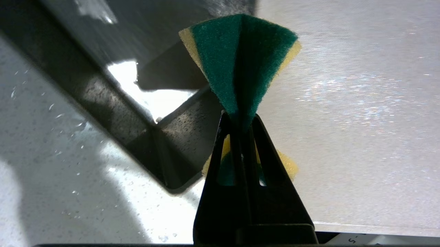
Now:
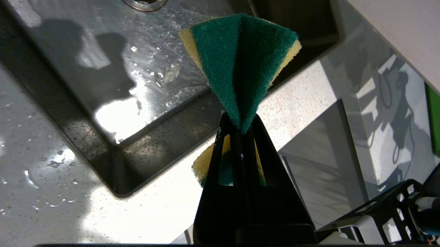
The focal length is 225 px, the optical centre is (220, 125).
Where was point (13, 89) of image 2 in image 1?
[60, 99]
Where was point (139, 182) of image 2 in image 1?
[190, 175]
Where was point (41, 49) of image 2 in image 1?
[69, 29]
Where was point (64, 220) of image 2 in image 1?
[126, 219]
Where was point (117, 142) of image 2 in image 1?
[155, 122]
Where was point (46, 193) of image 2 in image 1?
[107, 197]
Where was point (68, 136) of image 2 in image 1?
[118, 138]
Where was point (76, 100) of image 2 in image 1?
[111, 83]
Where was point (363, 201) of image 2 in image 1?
hidden
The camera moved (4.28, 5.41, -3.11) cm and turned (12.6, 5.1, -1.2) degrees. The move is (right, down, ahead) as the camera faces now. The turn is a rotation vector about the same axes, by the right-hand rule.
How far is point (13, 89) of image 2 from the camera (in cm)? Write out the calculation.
In image 1: (60, 99)
Lens distortion: small
With the camera's turn undone = (60, 99) rotated by (-12.6, -5.1, 1.2) degrees = (28, 145)
Parallax in y = 145 − 89 = 56 px
Pixels from centre = 145 − 125 = 20 px
Depth = (focal length × move down − pixels from centre × move ahead) / parallax = (225 × 5.41 − 20 × (-3.11)) / 56 = (1217.25 − (-62.2)) / 56 = 1279.45 / 56 = 22.8 cm
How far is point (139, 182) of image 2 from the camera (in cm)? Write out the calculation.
In image 1: (190, 175)
Lens distortion: small
With the camera's turn undone = (190, 175) rotated by (-12.6, -5.1, 1.2) degrees = (164, 231)
Parallax in y = 231 − 182 = 49 px
Pixels from centre = 231 − 125 = 106 px
Depth = (focal length × move down − pixels from centre × move ahead) / parallax = (225 × 5.41 − 106 × (-3.11)) / 49 = (1217.25 − (-329.66)) / 49 = 1546.91 / 49 = 31.6 cm
